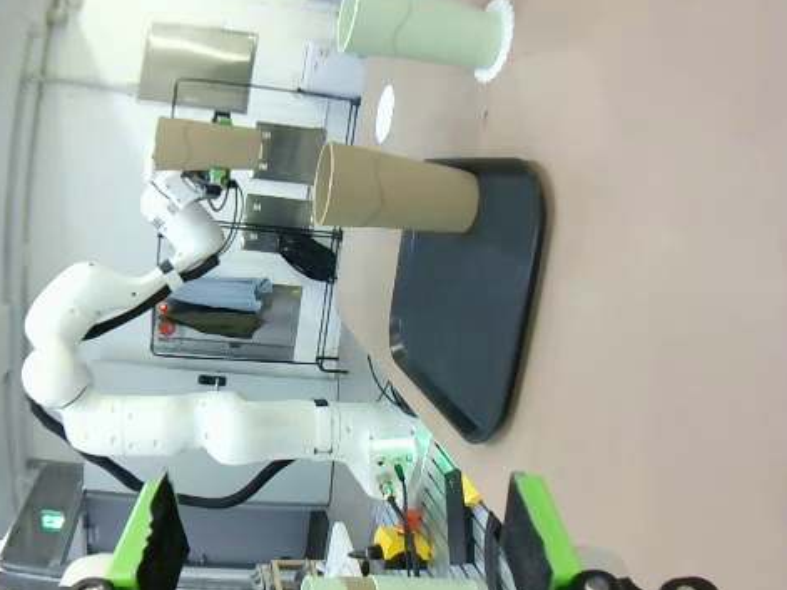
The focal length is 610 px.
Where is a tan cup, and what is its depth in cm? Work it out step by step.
Position in the image: (366, 188)
Opposite edges: (393, 228), (400, 158)
Size in pixels = √((400 − 393)² + (228 − 158)²) = 70 px
Actual size ≈ 7.0 cm
Depth = focal length × actual size / size in pixels = 610 × 7.0 / 70 = 61.0 cm
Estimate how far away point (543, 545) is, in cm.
10.6
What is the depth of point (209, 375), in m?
4.39
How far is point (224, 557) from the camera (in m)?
5.05
